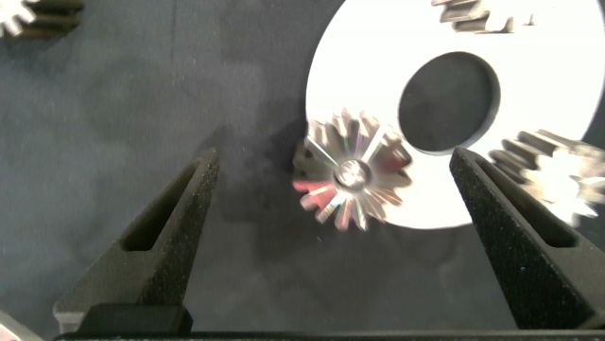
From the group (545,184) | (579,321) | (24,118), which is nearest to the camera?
(579,321)

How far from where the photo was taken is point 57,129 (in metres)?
0.160

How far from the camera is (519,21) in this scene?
0.425ft

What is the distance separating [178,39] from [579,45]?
182mm

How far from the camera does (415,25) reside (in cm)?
13.4

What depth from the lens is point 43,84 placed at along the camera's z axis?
15.1cm

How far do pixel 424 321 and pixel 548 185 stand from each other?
132mm

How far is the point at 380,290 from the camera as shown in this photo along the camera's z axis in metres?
0.205

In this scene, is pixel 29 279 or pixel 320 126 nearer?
pixel 320 126

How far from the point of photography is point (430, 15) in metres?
0.132

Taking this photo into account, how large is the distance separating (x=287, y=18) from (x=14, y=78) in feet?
0.449

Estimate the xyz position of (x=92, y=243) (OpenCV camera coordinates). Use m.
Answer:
(-0.135, 0.046, 0.191)

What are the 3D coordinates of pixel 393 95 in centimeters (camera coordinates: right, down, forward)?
(4.2, -3.6, 14.8)

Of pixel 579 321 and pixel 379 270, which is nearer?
pixel 579 321

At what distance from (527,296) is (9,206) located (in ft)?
0.834

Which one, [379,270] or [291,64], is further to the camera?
[379,270]

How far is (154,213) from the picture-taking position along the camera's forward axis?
9.0cm

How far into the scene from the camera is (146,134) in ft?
0.527

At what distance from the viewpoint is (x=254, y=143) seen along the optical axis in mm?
162

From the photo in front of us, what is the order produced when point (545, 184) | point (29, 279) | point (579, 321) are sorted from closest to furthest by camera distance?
point (579, 321), point (545, 184), point (29, 279)

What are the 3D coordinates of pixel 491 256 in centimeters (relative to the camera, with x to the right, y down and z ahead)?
(6.0, 2.8, 9.9)

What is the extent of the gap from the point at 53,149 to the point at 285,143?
126 mm

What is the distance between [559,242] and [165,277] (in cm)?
10.5
